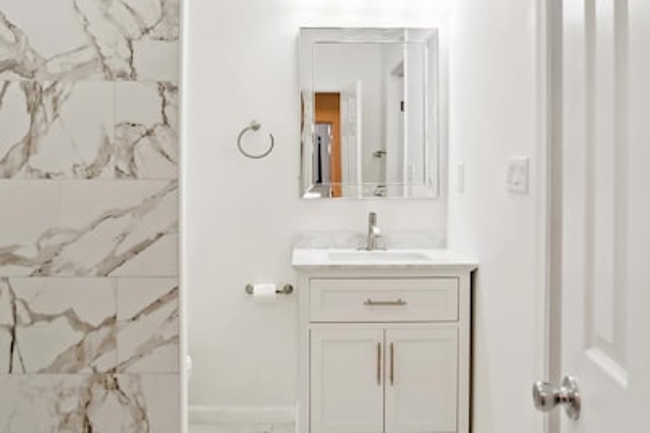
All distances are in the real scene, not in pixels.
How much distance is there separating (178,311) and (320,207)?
4.46 feet

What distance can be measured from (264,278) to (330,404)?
77 cm

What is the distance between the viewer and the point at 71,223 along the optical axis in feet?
6.18

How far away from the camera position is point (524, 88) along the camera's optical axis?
6.65 feet

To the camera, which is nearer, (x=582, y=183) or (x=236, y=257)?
(x=582, y=183)

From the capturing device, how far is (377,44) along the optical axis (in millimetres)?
3115

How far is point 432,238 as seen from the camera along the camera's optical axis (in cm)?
321

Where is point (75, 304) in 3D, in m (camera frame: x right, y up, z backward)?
(-0.74, -0.26, -1.91)

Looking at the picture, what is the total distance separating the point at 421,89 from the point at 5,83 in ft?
6.33

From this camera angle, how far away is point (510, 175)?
2.15 m

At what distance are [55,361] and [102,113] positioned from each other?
0.74 m

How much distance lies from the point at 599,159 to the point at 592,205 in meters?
0.07

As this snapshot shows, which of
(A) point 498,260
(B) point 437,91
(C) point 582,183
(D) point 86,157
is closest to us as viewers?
(C) point 582,183

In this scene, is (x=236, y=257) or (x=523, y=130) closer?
(x=523, y=130)

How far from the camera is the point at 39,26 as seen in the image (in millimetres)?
1813

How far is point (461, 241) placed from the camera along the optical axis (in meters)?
2.89

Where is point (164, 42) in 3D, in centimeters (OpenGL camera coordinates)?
(-47, 51, -185)

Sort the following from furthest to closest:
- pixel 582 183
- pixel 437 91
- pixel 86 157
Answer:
pixel 437 91, pixel 86 157, pixel 582 183

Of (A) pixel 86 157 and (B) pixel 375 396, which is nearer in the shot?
(A) pixel 86 157

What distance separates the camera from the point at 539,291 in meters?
1.95

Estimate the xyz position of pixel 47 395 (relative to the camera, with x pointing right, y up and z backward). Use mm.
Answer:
(-819, -525, -1918)

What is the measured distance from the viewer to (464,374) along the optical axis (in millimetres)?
2666

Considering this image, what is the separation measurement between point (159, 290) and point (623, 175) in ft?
4.67
